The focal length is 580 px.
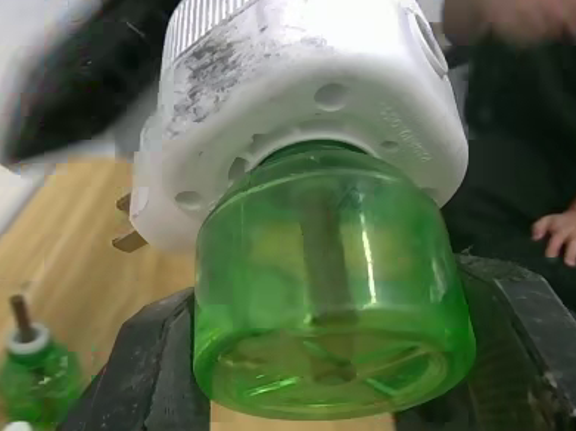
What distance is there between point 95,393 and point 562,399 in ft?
0.175

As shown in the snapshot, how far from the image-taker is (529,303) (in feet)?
0.244

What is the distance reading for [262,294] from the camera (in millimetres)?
76

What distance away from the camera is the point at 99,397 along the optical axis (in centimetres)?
6.6

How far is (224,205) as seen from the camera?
90 mm

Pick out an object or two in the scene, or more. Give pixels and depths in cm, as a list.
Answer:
- heater [302,65]: 8.9 cm
- bottle [324,296]: 7.5 cm

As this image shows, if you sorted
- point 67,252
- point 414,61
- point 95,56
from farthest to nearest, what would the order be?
point 67,252 > point 95,56 > point 414,61

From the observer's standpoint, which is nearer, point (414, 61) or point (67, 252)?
point (414, 61)

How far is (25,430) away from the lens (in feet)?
0.897

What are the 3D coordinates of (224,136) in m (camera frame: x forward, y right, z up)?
(0.095, -0.010, 0.013)

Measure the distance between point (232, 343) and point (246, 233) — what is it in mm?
16

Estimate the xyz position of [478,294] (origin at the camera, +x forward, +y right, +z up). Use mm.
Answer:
(83, 28, -12)

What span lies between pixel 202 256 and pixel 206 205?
21 mm

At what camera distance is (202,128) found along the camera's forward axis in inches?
3.76

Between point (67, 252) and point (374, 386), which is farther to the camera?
point (67, 252)

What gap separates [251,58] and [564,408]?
0.067 meters

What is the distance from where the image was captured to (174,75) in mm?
105

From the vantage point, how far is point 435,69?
0.335ft
